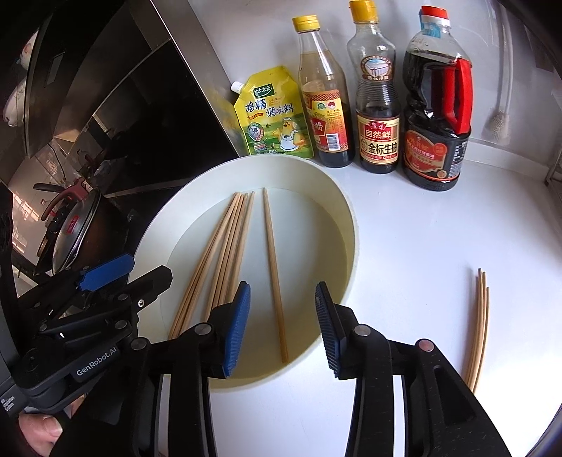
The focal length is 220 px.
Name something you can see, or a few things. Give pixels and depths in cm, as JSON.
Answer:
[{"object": "basin", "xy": [351, 225], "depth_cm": 18.4}]

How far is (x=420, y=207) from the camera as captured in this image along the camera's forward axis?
0.832ft

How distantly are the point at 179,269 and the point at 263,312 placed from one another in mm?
152

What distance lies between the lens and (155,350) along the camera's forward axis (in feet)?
0.21

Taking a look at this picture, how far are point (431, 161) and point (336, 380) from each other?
0.942 ft

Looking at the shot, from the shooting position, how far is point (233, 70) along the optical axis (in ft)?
0.94

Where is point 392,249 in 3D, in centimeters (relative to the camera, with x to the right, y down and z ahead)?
(13.4, 1.1, 23.8)

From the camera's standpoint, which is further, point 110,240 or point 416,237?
point 110,240

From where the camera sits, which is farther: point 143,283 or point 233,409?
point 233,409

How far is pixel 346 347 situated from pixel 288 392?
16.5 cm

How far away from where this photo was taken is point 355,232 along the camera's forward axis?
172mm

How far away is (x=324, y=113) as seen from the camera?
255mm

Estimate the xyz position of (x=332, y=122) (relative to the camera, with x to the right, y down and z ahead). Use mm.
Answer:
(70, -162, 264)

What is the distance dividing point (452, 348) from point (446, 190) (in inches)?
8.86

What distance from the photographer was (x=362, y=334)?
2.83 inches

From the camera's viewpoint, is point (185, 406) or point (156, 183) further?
point (156, 183)

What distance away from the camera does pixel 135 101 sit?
0.28m

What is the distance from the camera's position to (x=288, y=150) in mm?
363
